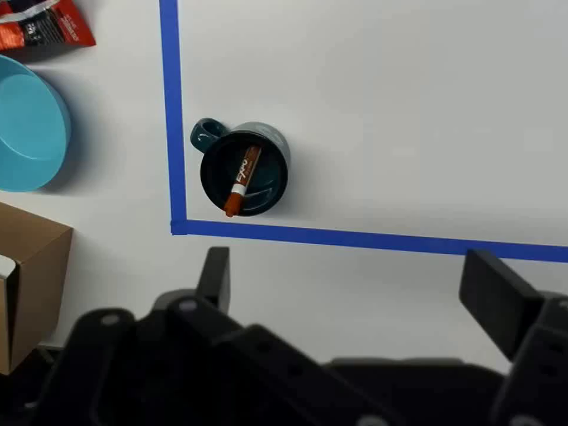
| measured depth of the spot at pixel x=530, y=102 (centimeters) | 53.5 |
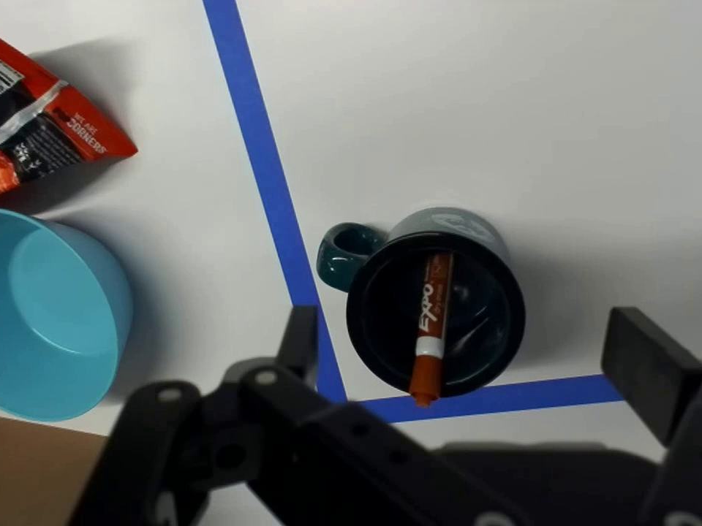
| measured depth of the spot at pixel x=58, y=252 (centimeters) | 46.2 |
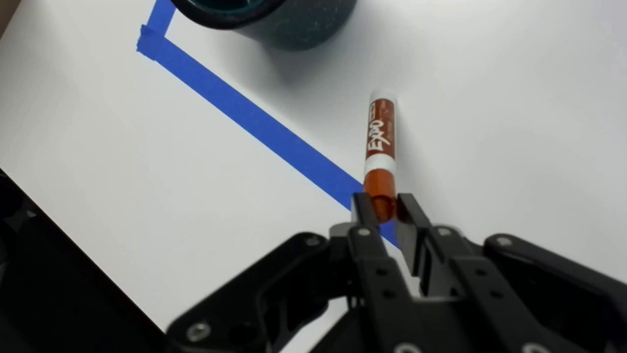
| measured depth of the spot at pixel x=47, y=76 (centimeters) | 39.4 |
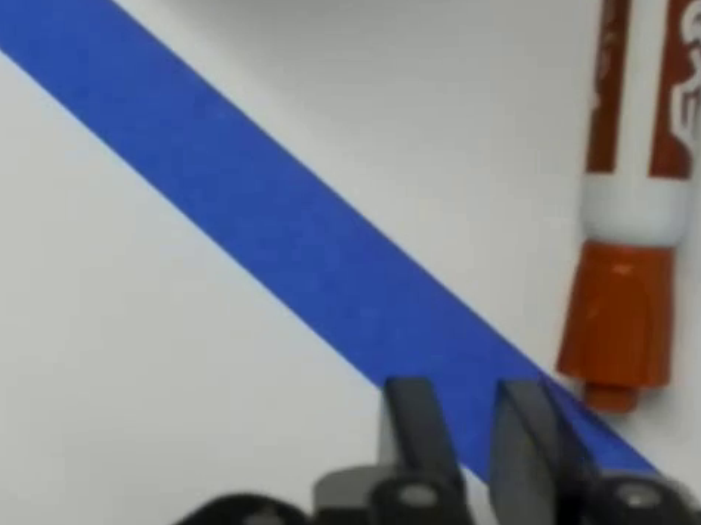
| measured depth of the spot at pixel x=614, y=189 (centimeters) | 18.9 |
